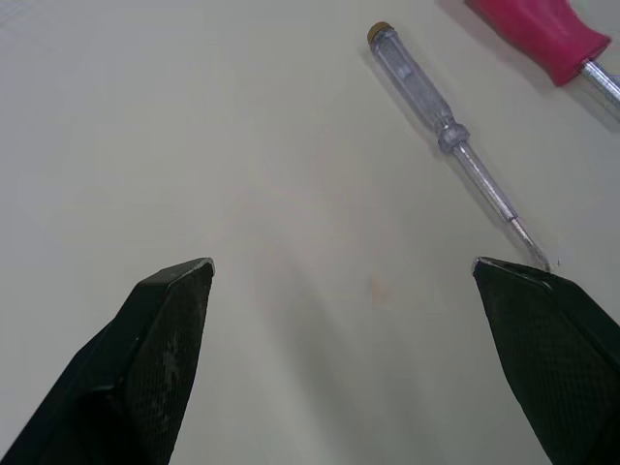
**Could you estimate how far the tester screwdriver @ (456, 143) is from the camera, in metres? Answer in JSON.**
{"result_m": 0.167}

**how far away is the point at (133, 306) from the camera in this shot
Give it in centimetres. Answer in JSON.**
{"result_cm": 6.8}

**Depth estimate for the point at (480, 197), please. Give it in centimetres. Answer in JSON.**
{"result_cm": 16.4}

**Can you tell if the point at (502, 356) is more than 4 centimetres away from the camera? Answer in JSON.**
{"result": true}

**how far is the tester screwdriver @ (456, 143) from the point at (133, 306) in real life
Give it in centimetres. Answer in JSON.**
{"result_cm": 14.7}

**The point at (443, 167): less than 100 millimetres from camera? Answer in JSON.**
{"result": false}

